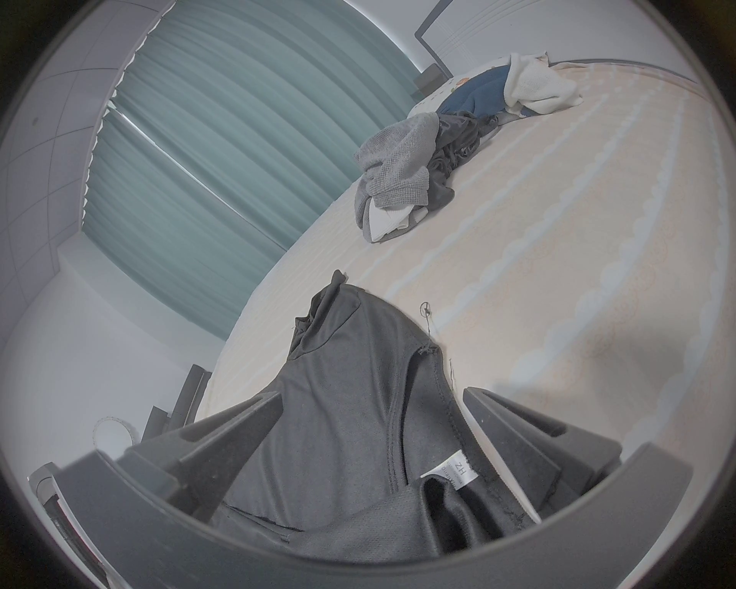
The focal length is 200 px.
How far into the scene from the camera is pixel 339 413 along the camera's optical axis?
177 mm

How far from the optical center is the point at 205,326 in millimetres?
1996

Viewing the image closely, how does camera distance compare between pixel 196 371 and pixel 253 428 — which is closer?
pixel 253 428

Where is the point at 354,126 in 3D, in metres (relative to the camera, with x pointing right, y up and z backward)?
(-0.093, 1.155, -1.105)

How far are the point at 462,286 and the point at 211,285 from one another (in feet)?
7.43

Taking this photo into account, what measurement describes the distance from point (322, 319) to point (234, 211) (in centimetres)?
160.0

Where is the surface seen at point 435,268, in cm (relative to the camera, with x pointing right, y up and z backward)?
(7.3, 2.9, -20.8)

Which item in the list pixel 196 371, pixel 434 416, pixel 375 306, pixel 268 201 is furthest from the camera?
pixel 196 371

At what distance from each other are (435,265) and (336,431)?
0.20m

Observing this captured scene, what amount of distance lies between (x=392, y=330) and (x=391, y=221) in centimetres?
17.2

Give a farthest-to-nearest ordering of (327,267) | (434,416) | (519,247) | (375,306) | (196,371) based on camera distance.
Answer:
1. (196,371)
2. (327,267)
3. (375,306)
4. (519,247)
5. (434,416)

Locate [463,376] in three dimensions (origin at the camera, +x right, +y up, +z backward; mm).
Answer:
(67, -57, -126)

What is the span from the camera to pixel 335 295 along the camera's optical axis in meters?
0.32

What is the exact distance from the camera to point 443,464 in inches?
3.83

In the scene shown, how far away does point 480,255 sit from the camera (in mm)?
172

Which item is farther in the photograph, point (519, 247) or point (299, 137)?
point (299, 137)

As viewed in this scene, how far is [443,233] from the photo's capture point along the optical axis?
22.9 centimetres

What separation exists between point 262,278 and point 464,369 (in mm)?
1955

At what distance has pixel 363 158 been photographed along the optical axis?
12.20 inches

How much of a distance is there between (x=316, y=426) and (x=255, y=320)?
28.00 inches

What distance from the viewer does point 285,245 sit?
1588mm

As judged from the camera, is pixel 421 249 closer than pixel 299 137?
Yes

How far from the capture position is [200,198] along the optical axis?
3.944 ft
